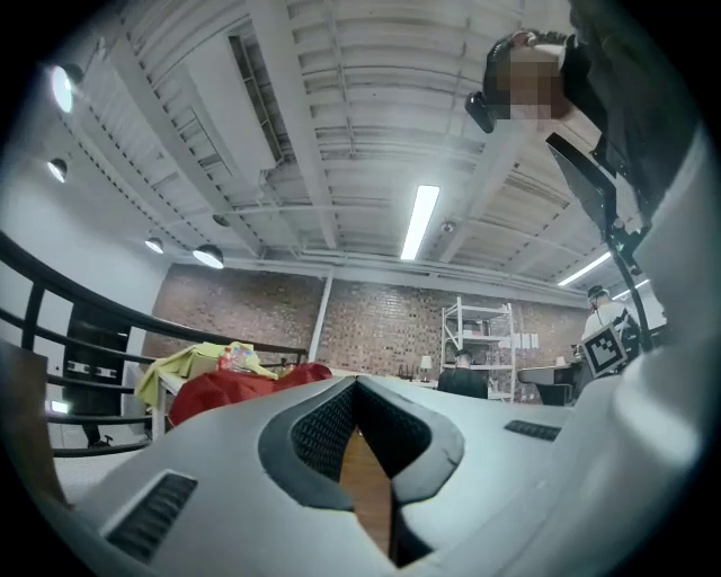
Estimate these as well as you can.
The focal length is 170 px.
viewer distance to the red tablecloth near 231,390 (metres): 0.5
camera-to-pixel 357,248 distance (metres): 3.3
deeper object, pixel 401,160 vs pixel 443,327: pixel 443,327
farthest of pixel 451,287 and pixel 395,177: pixel 451,287
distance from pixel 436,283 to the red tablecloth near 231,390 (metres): 3.3
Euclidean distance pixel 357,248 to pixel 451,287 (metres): 2.0
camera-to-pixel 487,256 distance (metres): 2.8
